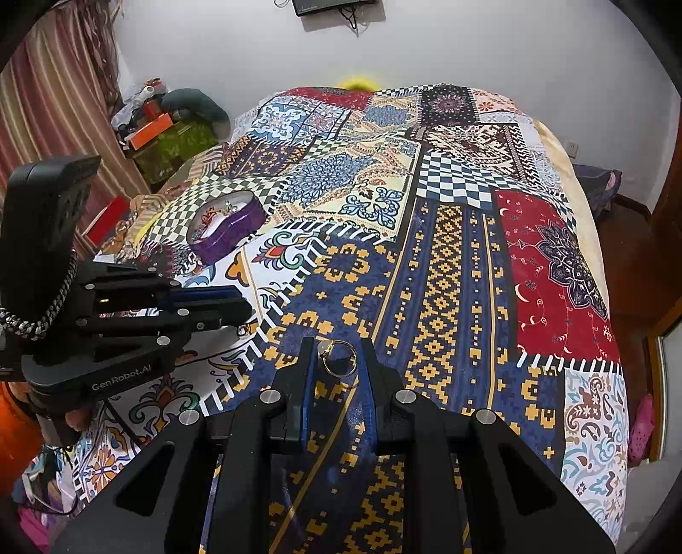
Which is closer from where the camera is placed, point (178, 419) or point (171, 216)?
point (178, 419)

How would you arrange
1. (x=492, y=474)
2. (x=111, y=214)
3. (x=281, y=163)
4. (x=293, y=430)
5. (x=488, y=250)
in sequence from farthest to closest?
(x=111, y=214) → (x=281, y=163) → (x=488, y=250) → (x=293, y=430) → (x=492, y=474)

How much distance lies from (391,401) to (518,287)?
0.141m

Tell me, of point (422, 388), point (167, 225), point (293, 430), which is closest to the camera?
point (293, 430)

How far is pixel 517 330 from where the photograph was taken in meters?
0.133

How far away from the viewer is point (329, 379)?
5.22 inches

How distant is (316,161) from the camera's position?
1.178 feet

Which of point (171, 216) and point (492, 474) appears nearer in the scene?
point (492, 474)

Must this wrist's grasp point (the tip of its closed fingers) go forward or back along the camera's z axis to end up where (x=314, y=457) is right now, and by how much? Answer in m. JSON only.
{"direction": "back", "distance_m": 0.032}

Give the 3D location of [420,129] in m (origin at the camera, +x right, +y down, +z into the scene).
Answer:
(0.156, -0.270, 0.392)

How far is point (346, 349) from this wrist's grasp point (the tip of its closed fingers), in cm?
1.5

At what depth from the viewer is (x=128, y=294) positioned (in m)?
0.132

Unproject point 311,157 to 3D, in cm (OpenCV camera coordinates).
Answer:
(-3.9, -24.0, 46.8)

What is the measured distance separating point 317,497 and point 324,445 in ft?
0.090

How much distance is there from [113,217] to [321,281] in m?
1.307

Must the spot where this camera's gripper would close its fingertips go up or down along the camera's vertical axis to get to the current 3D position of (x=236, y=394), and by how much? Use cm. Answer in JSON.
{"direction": "down", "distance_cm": 2.5}

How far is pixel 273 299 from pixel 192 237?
0.618 feet

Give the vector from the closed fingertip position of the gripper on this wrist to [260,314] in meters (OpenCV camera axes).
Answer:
(-0.048, -0.015, 0.039)

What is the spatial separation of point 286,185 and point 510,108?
557mm

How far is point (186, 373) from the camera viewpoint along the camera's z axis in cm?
14.0

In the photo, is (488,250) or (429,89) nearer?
(488,250)

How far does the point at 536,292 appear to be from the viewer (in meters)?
0.148

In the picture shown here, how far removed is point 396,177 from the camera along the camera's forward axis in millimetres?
267

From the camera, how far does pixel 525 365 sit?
0.378 feet

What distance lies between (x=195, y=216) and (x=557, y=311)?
399 millimetres

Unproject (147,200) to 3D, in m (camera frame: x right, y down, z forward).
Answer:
(-0.754, -0.332, 0.845)

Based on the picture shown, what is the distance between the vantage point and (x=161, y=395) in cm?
12.4
